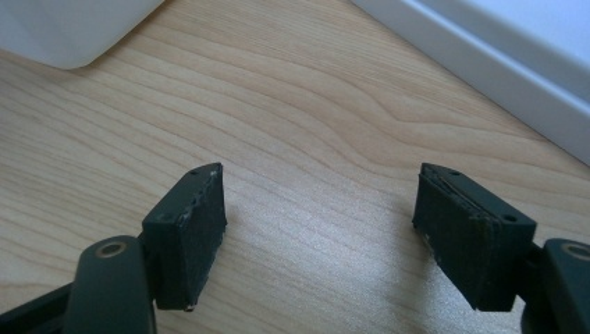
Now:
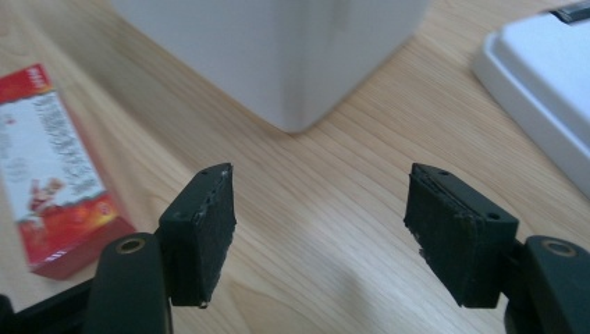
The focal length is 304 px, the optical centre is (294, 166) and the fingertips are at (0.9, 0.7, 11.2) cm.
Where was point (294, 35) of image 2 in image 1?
out of view
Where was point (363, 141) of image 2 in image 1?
[181, 61]
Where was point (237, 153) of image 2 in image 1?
[3, 112]
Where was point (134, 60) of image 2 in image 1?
out of view
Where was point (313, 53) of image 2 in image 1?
out of view
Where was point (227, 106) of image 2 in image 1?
out of view
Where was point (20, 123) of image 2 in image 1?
out of view
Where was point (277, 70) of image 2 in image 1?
out of view
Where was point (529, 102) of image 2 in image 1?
out of view
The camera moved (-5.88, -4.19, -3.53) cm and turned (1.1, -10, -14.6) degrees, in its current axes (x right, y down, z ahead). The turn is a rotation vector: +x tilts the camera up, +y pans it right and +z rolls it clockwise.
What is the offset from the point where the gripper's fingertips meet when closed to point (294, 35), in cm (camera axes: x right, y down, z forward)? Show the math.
In image 1: out of view, so can't triangulate
Depth ≈ 12.3 cm
Right of the camera = (x − centre x) × depth ÷ focal length = (294 − 294) × 12.3 ÷ 304 = 0.0 cm
Down from the camera = (y − centre y) × depth ÷ focal length = (35 − 166) × 12.3 ÷ 304 = -5.3 cm
Offset = (right, down, depth) − fingertips = (0.0, -5.3, 12.3) − (0.9, 0.7, 11.2) = (-0.9, -6.0, 1.1) cm
Is that point where the fingertips would close? no
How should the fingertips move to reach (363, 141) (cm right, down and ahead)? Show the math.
In image 1: (181, 61)
Lens distortion: small
With the camera's turn undone = (181, 61) rotated by (-1.1, 10, 14.6) degrees = (266, 54)
Disparity in x = 266 − 363 = -97 px
Pixels from centre = 266 − 294 = -28 px
Depth = (focal length × move right − pixels from centre × move ahead) ÷ disparity = (304 × (-5.88) − (-28) × (-3.53)) ÷ (-97) = (-1787.52 − 98.84) ÷ (-97) = -1886.36 ÷ (-97) = 19.4 cm
Right of the camera = (x − centre x) × depth ÷ focal length = (363 − 294) × 19.4 ÷ 304 = 4.4 cm
Down from the camera = (y − centre y) × depth ÷ focal length = (141 − 166) × 19.4 ÷ 304 = -1.6 cm
Offset = (right, down, depth) − fingertips = (4.4, -1.6, 19.4) − (0.9, 0.7, 11.2) = (3.5, -2.3, 8.2) cm
Is that point where the fingertips would close? no
